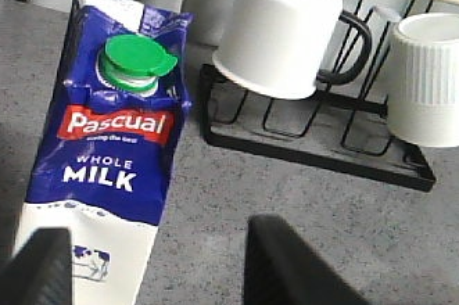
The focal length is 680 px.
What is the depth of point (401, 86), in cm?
59.8
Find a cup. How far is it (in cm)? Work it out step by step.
Position in the image: (434, 61)
Opposite edges: (455, 14), (455, 146)
Apparent size = 146 - 14 = 132 px
Physical size ≈ 11.4 cm
Depth = focal length · physical size / apparent size = 680 · 11.4 / 132 = 58.7 cm
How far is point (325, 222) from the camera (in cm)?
57.2
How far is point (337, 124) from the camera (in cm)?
70.6
